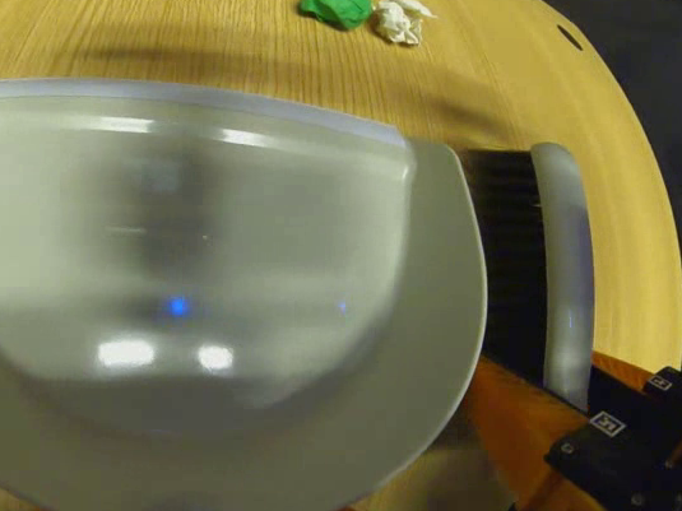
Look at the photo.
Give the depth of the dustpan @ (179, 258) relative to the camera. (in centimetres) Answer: About 12.3 centimetres.
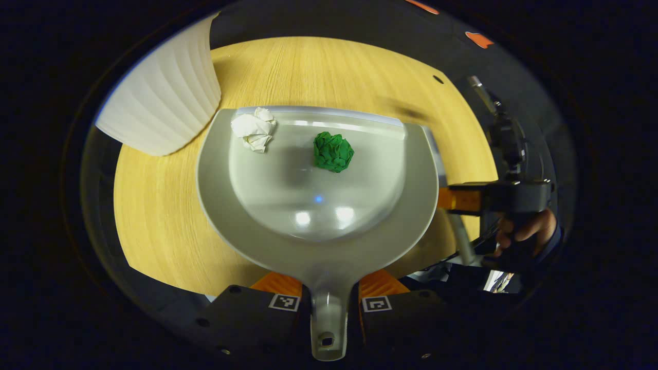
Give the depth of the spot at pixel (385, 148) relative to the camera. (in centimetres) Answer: About 14.3 centimetres.
